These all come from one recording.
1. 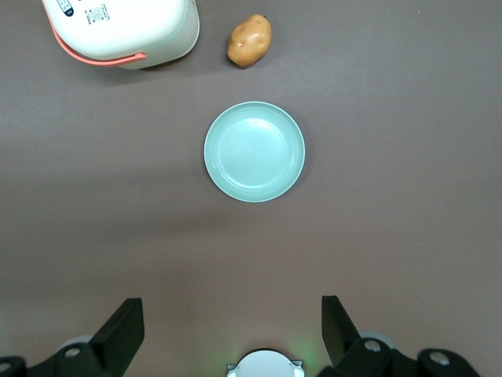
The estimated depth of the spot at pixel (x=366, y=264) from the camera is 686 millimeters.
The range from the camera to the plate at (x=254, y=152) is 618 millimeters.
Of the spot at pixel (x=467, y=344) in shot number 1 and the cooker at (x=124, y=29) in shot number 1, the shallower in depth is the cooker at (x=124, y=29) in shot number 1.
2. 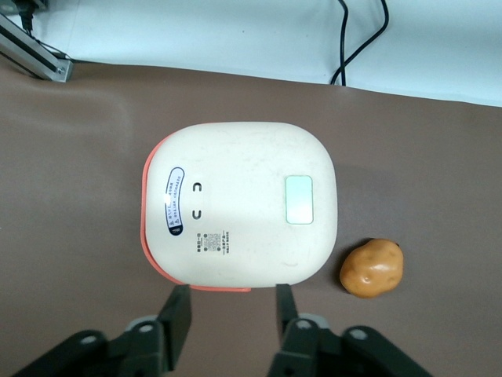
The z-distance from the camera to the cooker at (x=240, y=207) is 286 millimeters.
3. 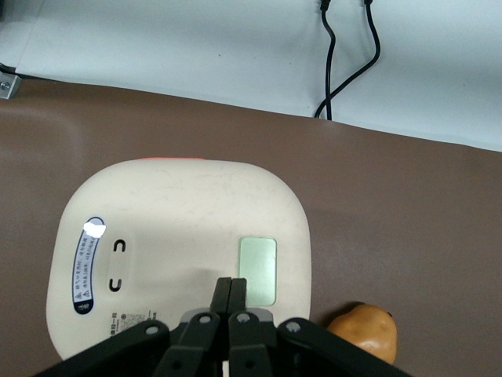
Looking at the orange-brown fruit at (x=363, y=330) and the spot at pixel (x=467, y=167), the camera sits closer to the orange-brown fruit at (x=363, y=330).
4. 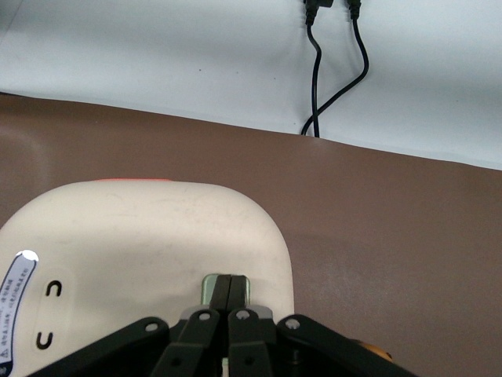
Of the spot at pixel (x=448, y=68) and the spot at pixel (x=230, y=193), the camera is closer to the spot at pixel (x=230, y=193).
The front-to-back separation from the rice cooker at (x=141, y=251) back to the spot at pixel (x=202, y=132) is 221 millimeters.
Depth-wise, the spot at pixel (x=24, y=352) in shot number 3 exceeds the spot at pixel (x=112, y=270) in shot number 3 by 160 millimeters.
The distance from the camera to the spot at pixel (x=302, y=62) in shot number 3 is 447 millimeters.
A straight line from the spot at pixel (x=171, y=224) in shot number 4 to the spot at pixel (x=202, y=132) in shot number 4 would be 236 millimeters long.
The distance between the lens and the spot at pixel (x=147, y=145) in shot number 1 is 622 millimeters.
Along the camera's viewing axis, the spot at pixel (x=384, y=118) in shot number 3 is 427 millimeters out.
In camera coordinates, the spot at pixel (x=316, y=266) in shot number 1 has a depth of 687 millimeters.
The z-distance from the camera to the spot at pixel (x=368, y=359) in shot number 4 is 87 millimeters.
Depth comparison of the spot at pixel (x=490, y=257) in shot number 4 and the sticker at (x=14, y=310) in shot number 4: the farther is the spot at pixel (x=490, y=257) in shot number 4.
